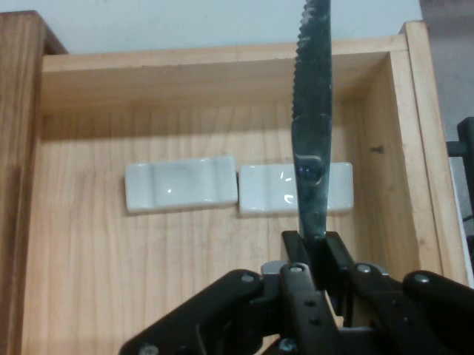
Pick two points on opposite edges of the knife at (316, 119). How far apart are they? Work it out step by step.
True span ≈ 1.4 cm
Endpoints: (293, 119), (331, 120)
Span in pixels = √((331 − 293)² + (120 − 119)²) = 38 px
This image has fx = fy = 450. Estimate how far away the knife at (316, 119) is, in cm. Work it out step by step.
Depth = focal length × true span ÷ span in pixels = 450 × 1.4 ÷ 38 = 16.6 cm
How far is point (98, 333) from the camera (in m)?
0.41
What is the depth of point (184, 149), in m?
0.45
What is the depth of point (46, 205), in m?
0.44
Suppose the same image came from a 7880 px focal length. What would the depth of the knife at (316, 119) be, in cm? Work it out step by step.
Depth = focal length × true span ÷ span in pixels = 7880 × 1.4 ÷ 38 = 290.3 cm
